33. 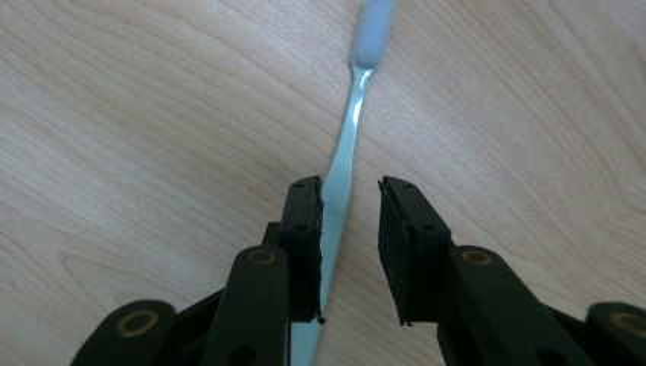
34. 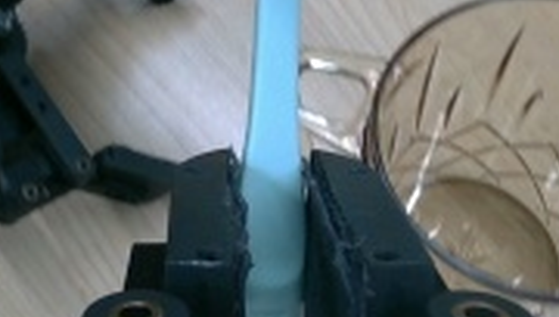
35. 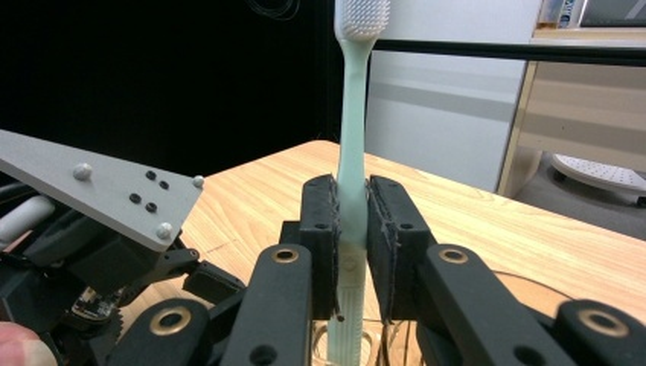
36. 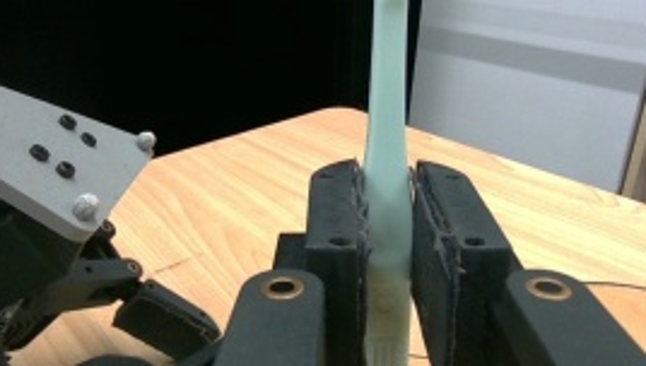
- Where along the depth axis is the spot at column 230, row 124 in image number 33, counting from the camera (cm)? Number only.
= 13.8
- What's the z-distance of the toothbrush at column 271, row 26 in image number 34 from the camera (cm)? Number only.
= 9.6
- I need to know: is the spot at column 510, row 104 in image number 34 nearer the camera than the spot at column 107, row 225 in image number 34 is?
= Yes
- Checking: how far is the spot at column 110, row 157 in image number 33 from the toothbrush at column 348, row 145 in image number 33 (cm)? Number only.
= 10.0
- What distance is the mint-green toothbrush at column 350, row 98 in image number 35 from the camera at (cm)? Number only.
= 9.5
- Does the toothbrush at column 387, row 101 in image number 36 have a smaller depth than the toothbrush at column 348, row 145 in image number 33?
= Yes
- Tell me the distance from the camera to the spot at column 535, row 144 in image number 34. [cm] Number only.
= 22.6
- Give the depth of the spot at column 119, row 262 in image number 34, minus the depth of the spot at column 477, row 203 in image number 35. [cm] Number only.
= -12.4
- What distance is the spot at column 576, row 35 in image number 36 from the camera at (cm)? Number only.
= 133.9
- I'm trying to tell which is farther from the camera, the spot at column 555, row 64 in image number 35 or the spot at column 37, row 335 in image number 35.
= spot at column 555, row 64 in image number 35
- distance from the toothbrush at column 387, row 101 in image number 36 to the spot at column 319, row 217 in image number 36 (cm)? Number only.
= 2.6
